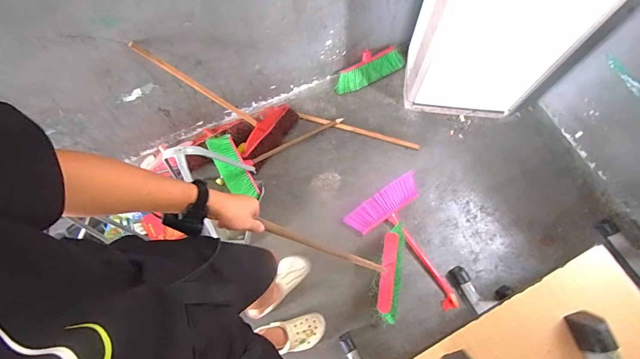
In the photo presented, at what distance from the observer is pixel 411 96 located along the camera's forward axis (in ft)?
5.211

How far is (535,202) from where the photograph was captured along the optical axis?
1.541 metres

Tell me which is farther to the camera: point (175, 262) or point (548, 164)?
point (548, 164)

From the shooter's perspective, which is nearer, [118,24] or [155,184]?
[155,184]

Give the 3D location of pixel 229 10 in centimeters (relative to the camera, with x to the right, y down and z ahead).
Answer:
(-29.8, -55.7, 113.2)

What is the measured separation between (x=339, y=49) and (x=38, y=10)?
1052 mm

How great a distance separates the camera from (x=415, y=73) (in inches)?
57.44

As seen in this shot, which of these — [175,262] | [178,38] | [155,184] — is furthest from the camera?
[178,38]

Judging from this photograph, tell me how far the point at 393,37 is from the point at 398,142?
515 mm

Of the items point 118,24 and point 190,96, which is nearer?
point 118,24

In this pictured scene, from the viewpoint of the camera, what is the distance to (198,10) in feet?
3.575

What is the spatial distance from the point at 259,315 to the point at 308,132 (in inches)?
32.09

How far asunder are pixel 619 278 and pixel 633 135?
100.5 centimetres

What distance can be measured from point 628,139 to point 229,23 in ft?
5.290

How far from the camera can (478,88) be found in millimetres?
1481

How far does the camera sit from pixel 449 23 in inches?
46.44

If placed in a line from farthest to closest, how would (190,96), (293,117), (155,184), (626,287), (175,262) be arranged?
(293,117) > (190,96) > (626,287) > (175,262) > (155,184)

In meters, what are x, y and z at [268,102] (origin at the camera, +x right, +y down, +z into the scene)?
(-0.250, -0.371, 1.661)

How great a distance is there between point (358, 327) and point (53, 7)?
1.409 meters

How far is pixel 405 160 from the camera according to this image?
61.65 inches

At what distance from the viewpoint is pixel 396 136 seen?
1.646 meters

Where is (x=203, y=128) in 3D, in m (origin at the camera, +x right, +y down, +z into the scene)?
(-0.551, -0.243, 1.625)

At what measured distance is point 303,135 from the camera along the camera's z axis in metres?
1.595
